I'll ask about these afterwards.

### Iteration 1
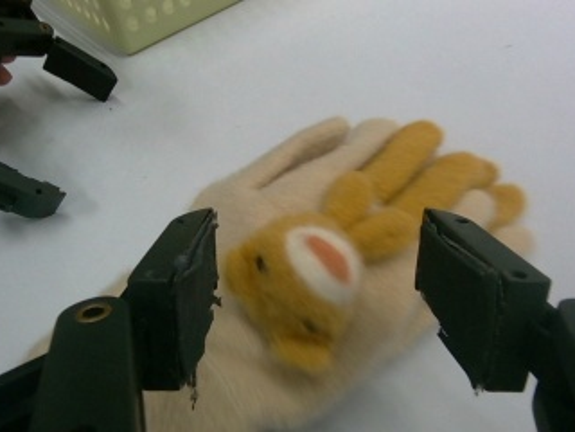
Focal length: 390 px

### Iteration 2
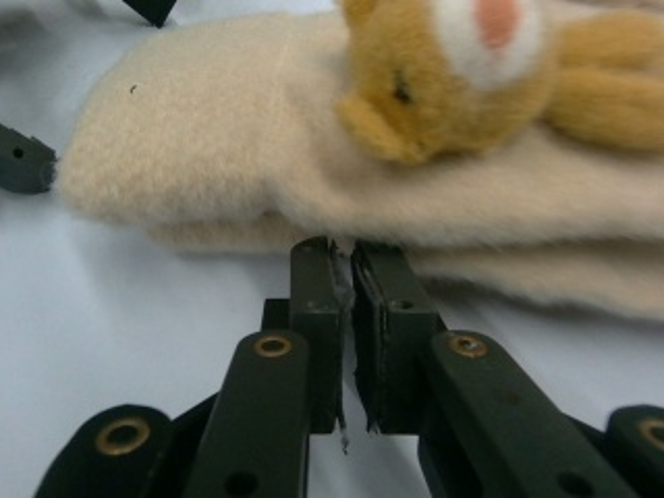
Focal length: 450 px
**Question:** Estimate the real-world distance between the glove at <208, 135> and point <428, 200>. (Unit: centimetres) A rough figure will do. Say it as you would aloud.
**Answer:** Five centimetres

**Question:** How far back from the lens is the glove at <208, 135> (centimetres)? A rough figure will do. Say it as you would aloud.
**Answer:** Eleven centimetres

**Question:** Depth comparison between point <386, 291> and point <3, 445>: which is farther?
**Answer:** Point <3, 445>

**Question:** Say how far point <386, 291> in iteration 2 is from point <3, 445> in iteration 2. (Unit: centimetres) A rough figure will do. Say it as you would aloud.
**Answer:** Ten centimetres

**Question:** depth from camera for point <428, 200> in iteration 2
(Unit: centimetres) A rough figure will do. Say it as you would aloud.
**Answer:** Nine centimetres

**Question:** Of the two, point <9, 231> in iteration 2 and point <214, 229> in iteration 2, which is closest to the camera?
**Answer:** Point <214, 229> in iteration 2

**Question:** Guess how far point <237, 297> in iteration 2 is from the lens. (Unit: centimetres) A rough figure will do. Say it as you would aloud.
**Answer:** Thirteen centimetres

